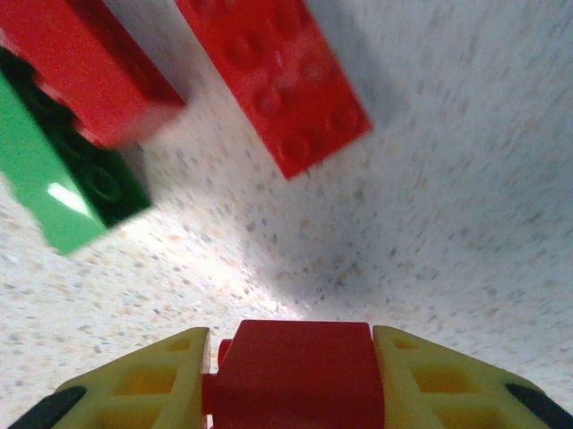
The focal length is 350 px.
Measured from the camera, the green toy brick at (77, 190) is 10.3 cm away.
